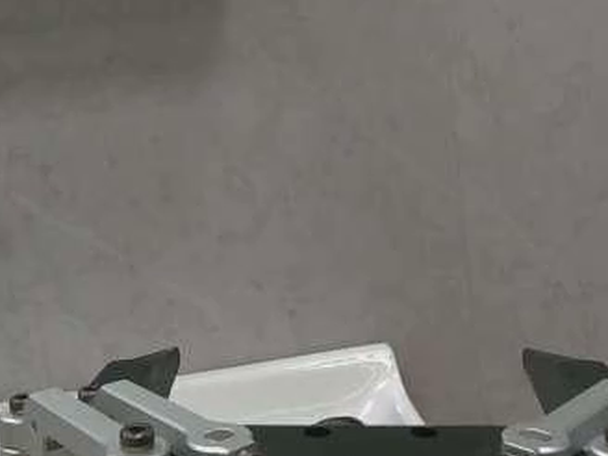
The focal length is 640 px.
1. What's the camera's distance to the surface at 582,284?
About 582 millimetres from the camera.
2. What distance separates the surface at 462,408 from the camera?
The surface at 462,408 sits about 580 millimetres away.
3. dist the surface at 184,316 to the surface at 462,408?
263 millimetres or so.
